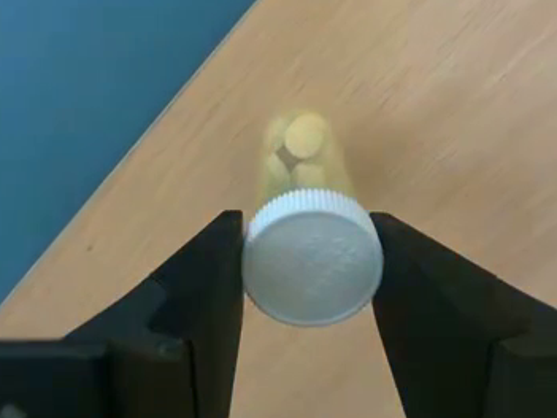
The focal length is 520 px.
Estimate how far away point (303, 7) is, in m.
0.16
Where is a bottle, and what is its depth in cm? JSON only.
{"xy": [313, 250], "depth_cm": 9.5}
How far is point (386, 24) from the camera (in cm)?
15.6
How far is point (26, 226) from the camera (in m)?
0.23
